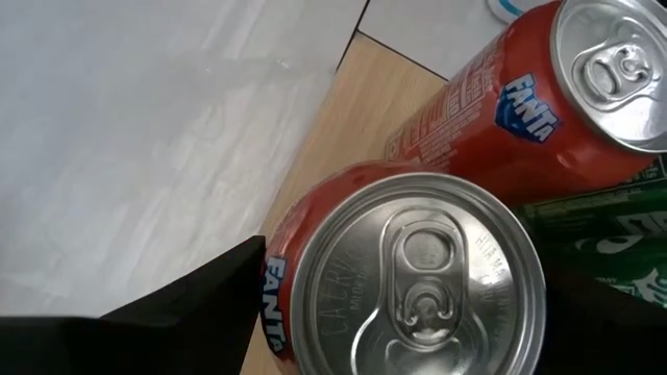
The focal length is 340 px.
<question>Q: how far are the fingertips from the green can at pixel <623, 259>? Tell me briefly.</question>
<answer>I'd put it at 0.09 metres.</answer>
